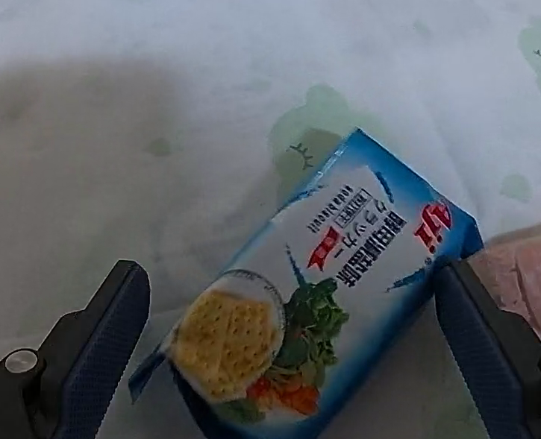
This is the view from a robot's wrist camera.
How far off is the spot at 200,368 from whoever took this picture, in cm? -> about 10.1 centimetres
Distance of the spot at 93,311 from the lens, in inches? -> about 3.7 inches
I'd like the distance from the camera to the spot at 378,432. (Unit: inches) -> about 4.5 inches
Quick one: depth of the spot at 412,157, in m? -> about 0.150 metres
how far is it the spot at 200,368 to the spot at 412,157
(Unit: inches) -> about 3.8 inches
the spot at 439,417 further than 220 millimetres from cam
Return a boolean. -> false
